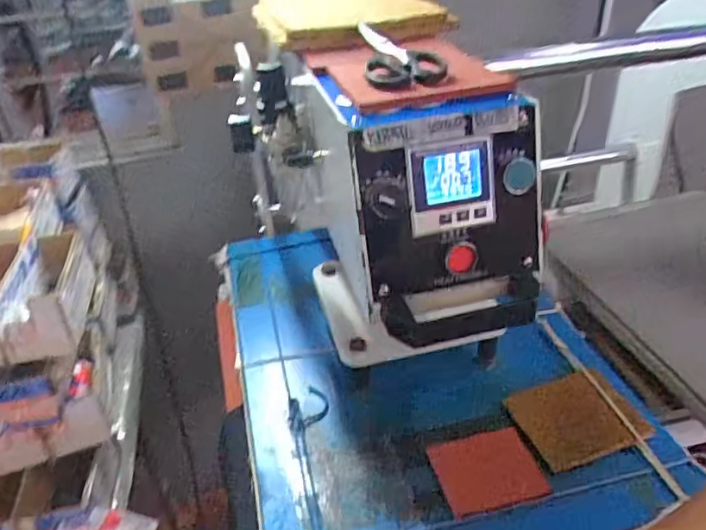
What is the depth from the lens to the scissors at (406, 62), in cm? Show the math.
Edges: (357, 30), (448, 70)
Actual size across the view ~ 8.9 cm
Apparent size = sqrt((448 - 357)**2 + (70 - 30)**2) = 99 px
Focal length ~ 570 px
Depth = focal length * actual size / apparent size = 570 * 8.9 / 99 = 51.2 cm
